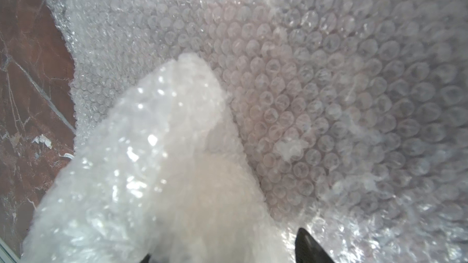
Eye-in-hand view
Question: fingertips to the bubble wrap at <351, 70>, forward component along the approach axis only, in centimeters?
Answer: About 5.0 cm

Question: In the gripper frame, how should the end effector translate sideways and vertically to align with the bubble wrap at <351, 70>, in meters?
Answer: Right 0.069 m and up 0.074 m

